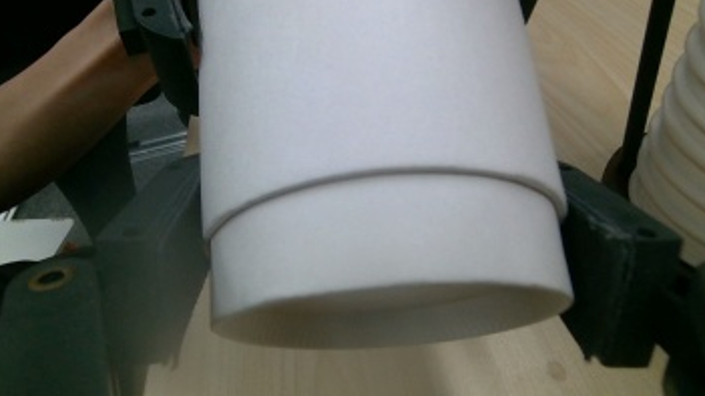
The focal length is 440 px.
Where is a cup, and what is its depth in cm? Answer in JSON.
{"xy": [370, 113], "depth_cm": 5.7}
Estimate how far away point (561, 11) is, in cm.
32.4
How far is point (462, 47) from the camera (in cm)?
6.3
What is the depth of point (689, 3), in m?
0.302
